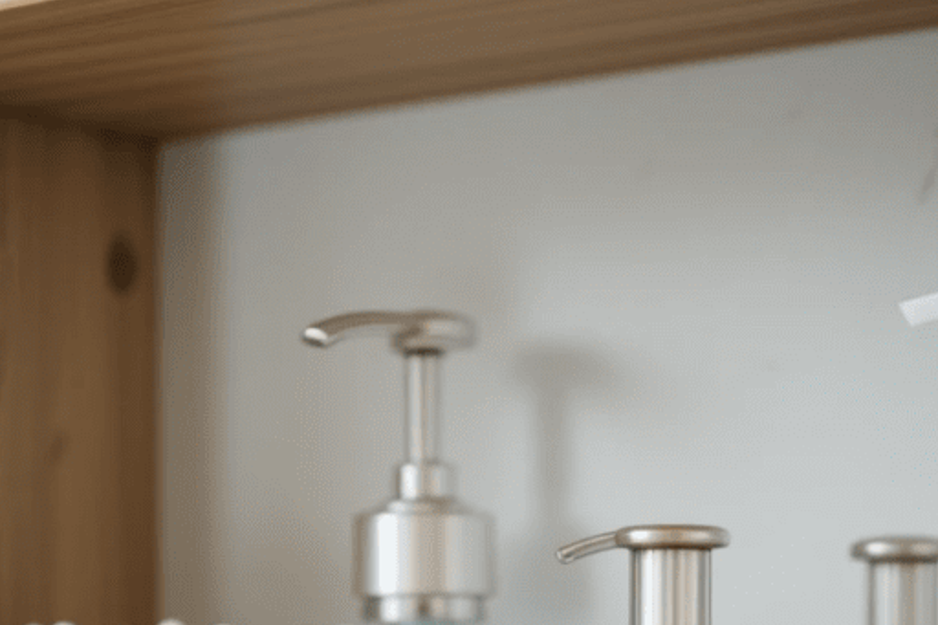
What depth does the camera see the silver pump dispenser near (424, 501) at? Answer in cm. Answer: That's 57.9 centimeters.
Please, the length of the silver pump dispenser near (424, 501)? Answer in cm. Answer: Around 5.9 centimeters long.
